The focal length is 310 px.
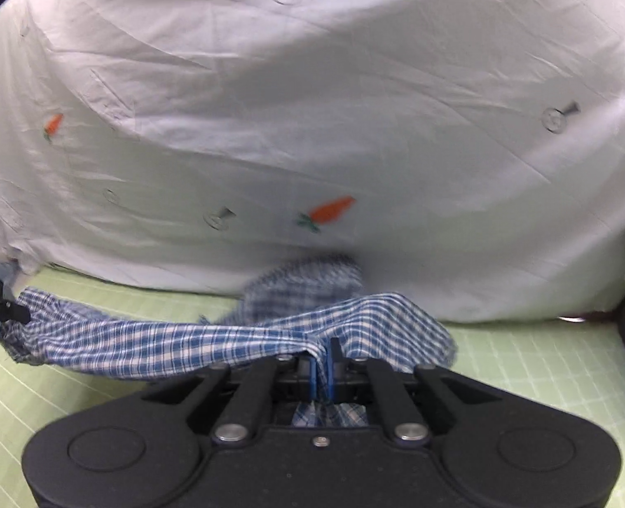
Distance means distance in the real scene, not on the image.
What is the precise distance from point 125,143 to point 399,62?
323 millimetres

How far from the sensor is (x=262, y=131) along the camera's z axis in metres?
0.28

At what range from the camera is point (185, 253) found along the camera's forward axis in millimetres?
415

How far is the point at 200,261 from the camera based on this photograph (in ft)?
1.37

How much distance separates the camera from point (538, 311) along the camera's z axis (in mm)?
343

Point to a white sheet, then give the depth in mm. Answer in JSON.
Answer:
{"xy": [317, 106], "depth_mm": 262}

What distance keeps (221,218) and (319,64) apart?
0.21m

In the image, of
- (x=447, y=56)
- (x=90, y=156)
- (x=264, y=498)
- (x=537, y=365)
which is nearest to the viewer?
(x=264, y=498)

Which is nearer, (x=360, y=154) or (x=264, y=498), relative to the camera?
(x=264, y=498)

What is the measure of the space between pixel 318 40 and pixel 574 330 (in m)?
0.52

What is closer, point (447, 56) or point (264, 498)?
point (264, 498)

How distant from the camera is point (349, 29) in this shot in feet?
0.71

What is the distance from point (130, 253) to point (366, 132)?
39.7 centimetres

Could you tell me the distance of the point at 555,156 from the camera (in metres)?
0.23

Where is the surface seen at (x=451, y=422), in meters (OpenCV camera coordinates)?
(0.032, 0.038, 0.057)

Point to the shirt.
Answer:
(153, 345)

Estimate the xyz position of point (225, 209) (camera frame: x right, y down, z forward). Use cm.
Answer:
(-10.3, -5.2, 35.0)

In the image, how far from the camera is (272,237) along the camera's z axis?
1.206ft

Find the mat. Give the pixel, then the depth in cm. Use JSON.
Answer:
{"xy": [544, 361], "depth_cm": 29.6}

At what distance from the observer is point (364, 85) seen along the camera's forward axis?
24.5cm
